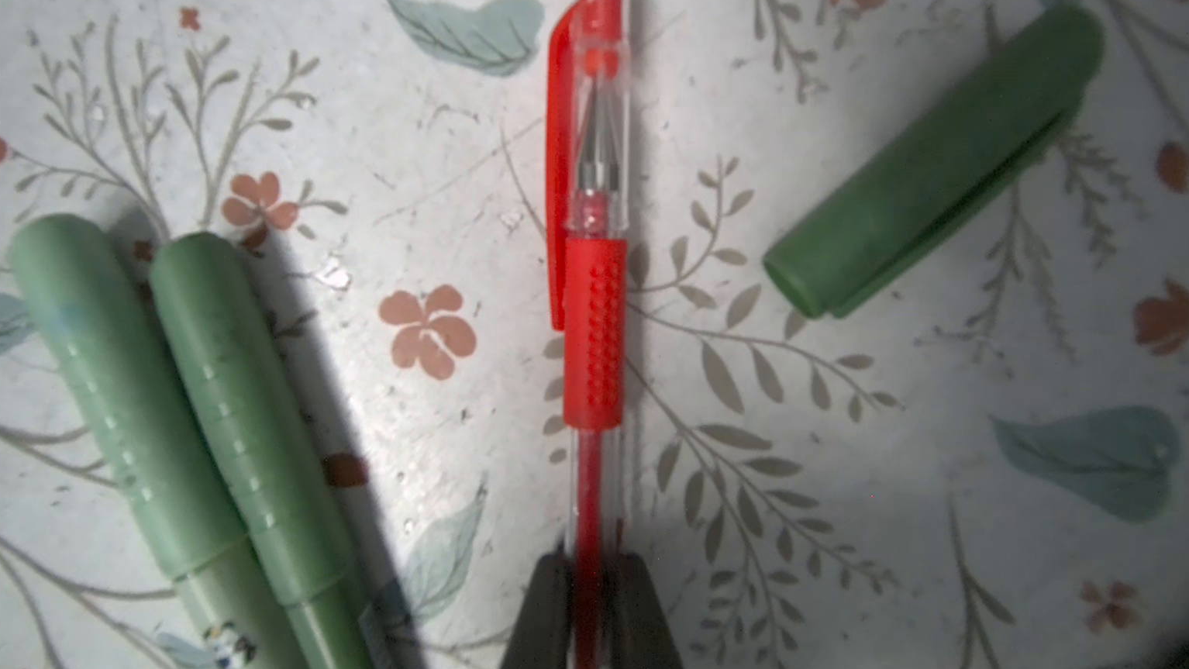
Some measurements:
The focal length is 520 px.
real distance the bared red gel pen at (587,45) to the olive-green pen at (230,368) (centimetres) ... 7.4
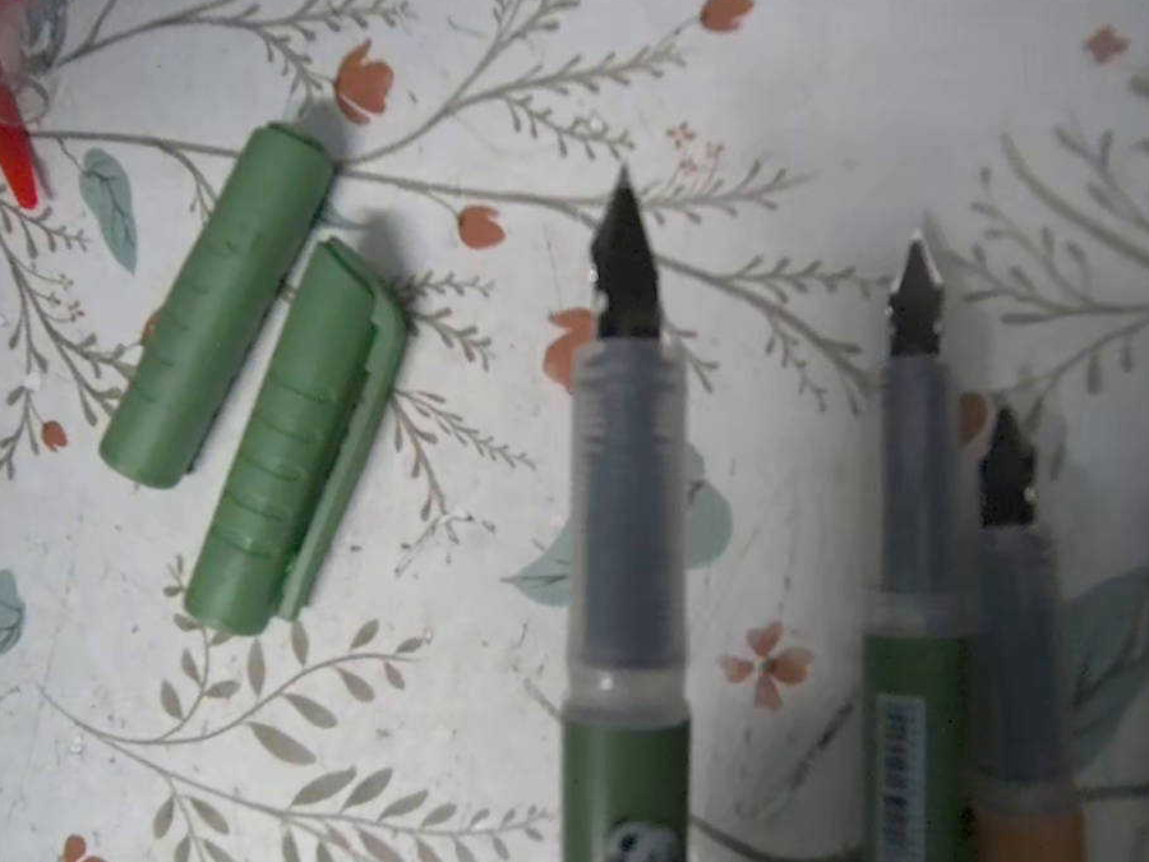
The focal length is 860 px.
real distance the dark green cap at (335,359) to the pen at (1033,838) (centimetres) ... 11.0
